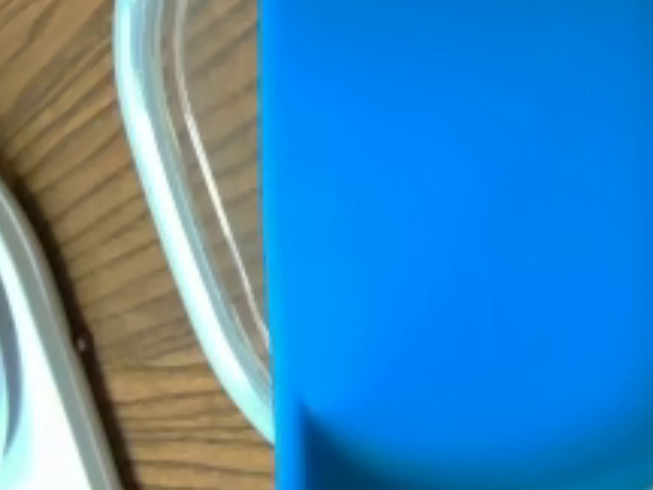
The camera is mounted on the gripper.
the surface at (x=494, y=346) depth (from camera) = 89 millimeters
the surface at (x=509, y=219) camera depth = 90 millimeters
the surface at (x=158, y=137) camera depth = 186 millimeters
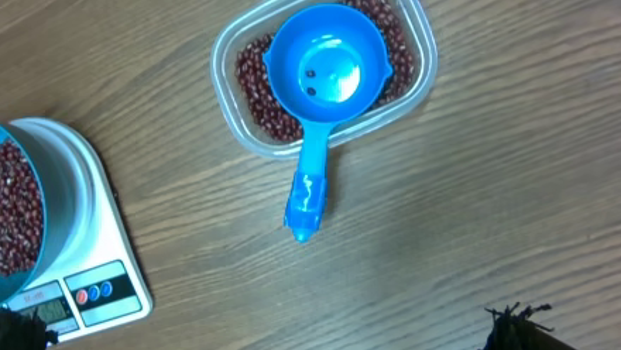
the surface at (x=244, y=195) depth (from camera) = 423 millimeters
the surface at (x=43, y=309) camera depth = 434 millimeters
the surface at (x=301, y=57) camera depth = 370 millimeters
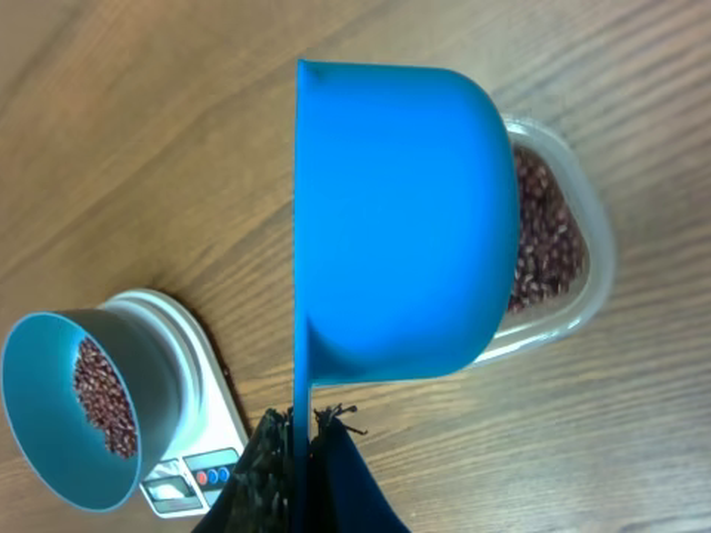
the surface at (x=316, y=101) depth (from camera) = 96 millimeters
the surface at (x=209, y=471) camera depth = 425 millimeters
the surface at (x=622, y=475) camera depth = 311 millimeters
